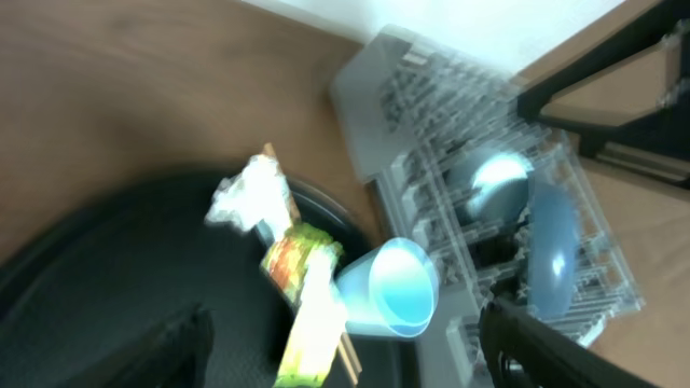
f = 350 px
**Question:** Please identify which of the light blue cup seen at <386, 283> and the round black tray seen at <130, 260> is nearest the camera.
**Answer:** The round black tray, by the look of it.

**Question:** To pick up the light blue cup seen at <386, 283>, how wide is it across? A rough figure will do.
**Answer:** Approximately 94 mm.

